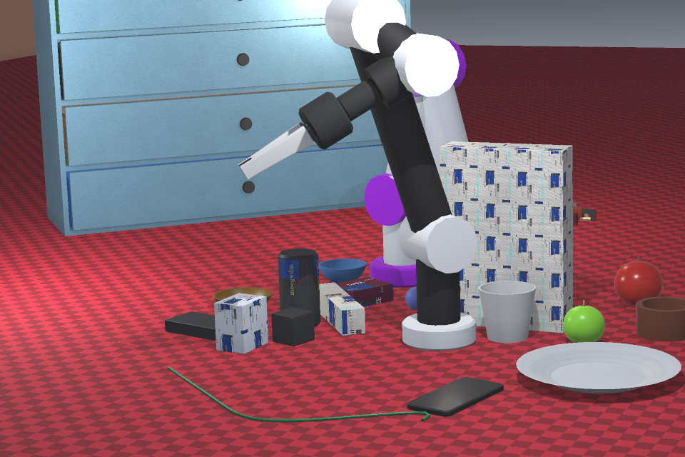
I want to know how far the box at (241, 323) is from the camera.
about 2.48m
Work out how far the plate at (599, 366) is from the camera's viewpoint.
about 2.35m
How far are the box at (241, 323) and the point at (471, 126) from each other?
about 2.43m
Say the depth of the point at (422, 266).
about 2.48m
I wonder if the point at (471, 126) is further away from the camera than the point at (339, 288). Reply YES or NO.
YES
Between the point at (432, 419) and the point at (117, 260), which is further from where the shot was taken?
the point at (117, 260)
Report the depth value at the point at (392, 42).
about 2.33m
